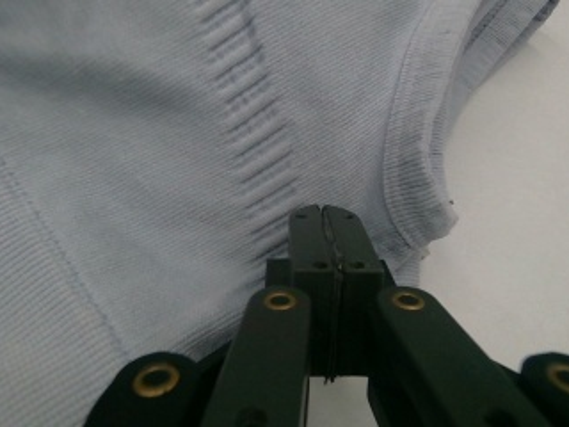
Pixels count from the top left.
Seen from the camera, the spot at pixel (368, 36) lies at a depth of 4.2 inches.
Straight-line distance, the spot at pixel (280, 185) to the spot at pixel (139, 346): 2.1 inches.
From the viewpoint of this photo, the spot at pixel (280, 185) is 4.2 inches away.
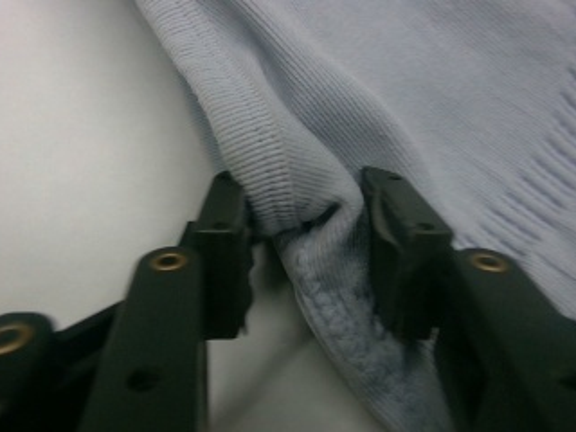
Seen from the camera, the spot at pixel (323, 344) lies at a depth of 3.6 inches.
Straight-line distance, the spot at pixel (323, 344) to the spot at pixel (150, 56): 4.5 inches.
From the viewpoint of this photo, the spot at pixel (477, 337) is 2.4 inches away.
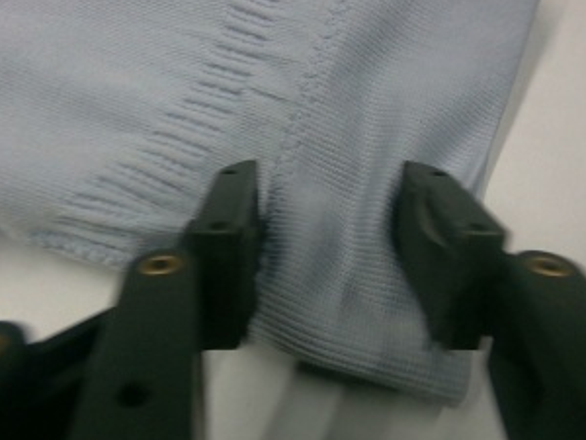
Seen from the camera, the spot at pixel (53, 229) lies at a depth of 4.2 inches.
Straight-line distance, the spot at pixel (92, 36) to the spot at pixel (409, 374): 5.6 inches.
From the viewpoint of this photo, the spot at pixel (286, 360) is 3.6 inches away.
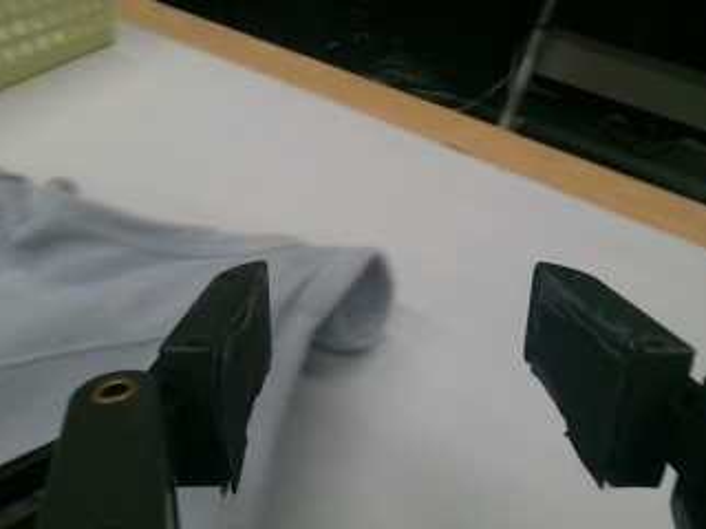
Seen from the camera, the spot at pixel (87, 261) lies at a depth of 10.0 inches.
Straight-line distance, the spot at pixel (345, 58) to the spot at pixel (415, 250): 65.2 inches.
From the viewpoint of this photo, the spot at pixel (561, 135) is 69.7 inches away.
